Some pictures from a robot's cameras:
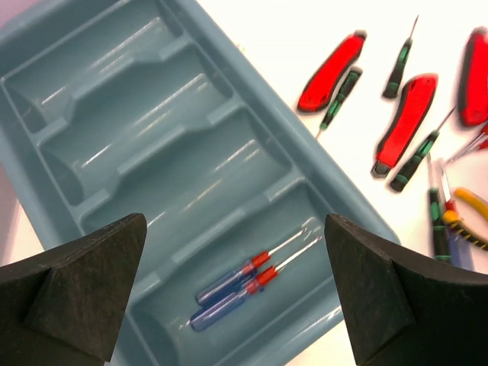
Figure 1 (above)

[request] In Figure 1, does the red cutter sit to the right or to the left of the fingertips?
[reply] right
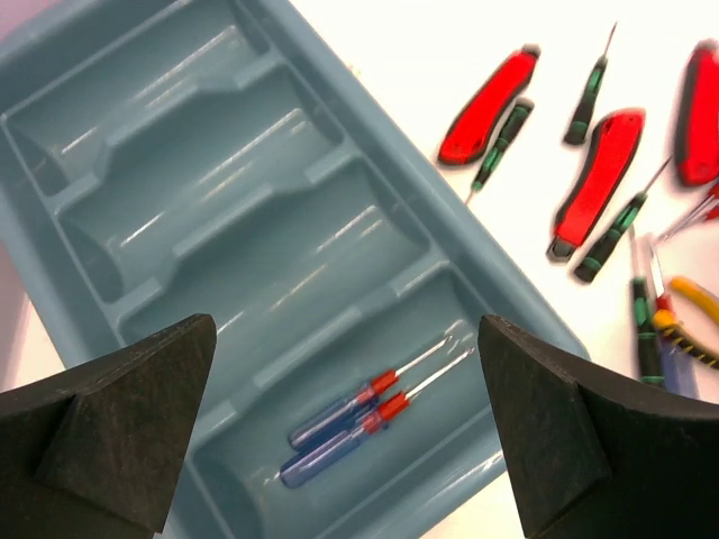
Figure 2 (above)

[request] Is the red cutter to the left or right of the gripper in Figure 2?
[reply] right
